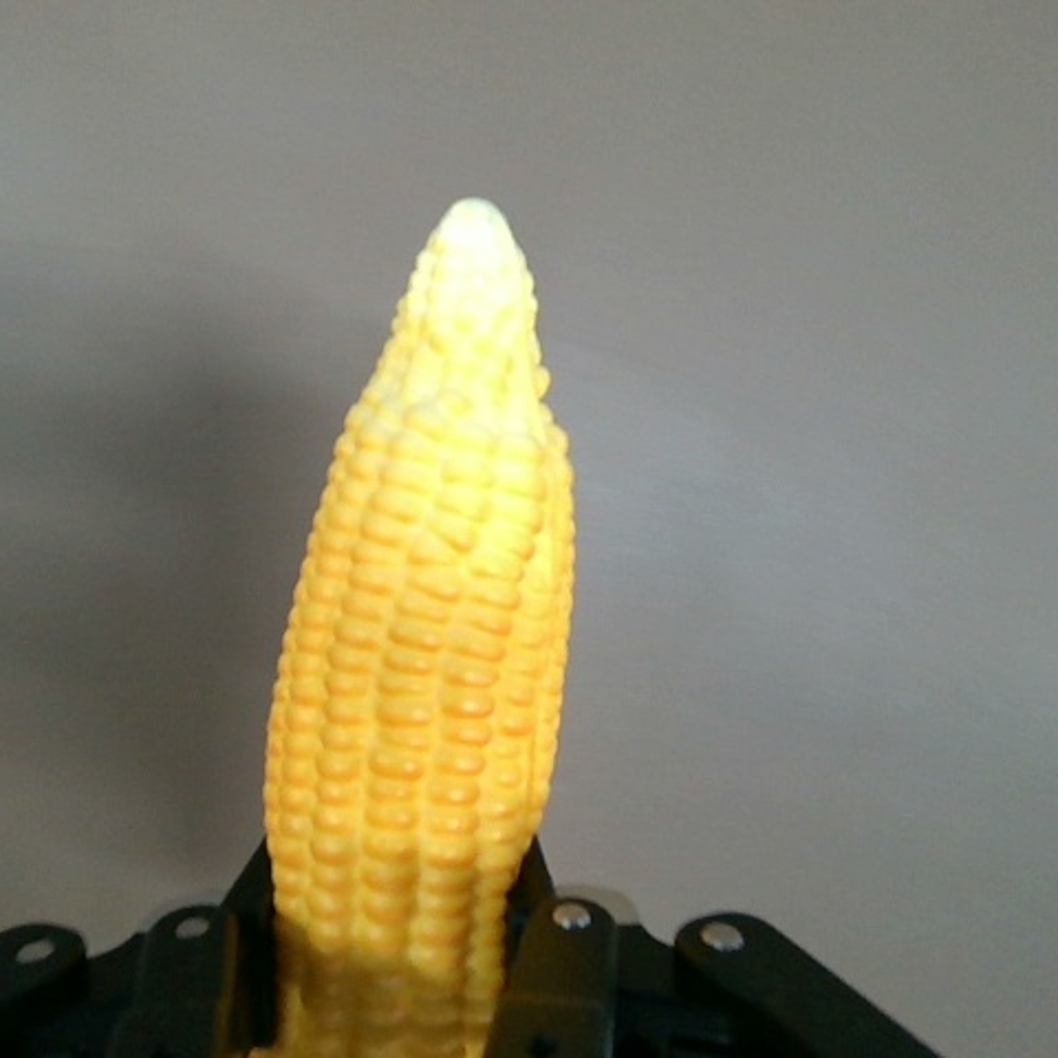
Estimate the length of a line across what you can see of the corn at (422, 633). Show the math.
True span ≈ 4.0 cm
Edge pixels: (290, 616), (565, 653)
Span in pixels = √((565 − 290)² + (653 − 616)²) = 277 px
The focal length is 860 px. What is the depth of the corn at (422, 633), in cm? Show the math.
Depth = focal length × true span / span in pixels = 860 × 4.0 / 277 = 12.4 cm
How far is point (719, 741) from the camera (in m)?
0.282
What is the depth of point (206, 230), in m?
0.253
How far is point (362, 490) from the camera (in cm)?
12.0
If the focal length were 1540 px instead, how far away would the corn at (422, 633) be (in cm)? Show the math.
Depth = focal length × true span / span in pixels = 1540 × 4.0 / 277 = 22.2 cm
